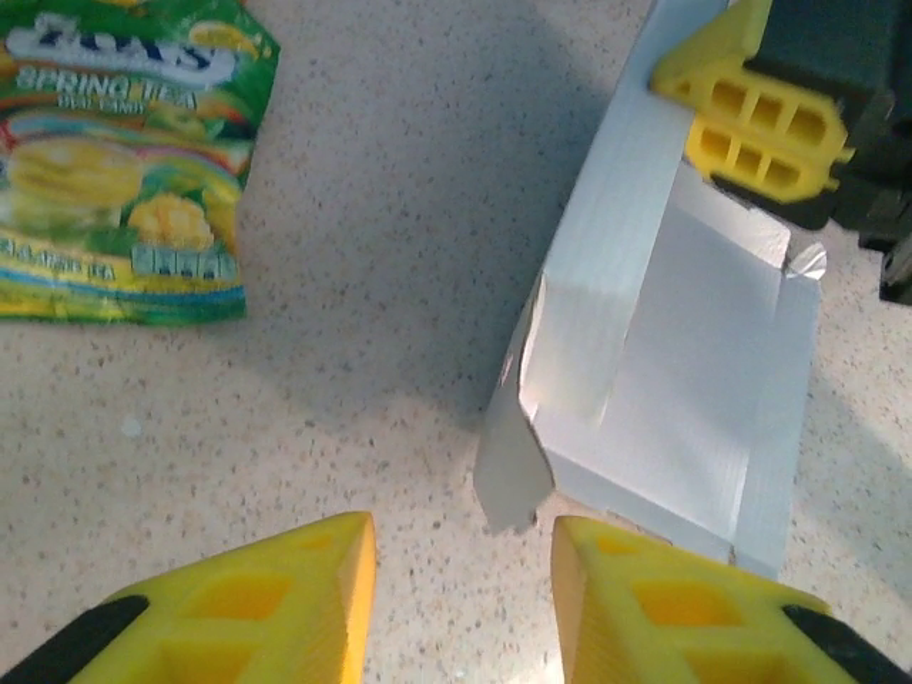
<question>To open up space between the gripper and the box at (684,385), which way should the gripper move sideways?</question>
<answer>left</answer>
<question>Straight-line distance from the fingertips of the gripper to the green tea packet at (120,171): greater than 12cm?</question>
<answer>yes</answer>
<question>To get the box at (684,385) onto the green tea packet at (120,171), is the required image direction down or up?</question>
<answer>up</answer>
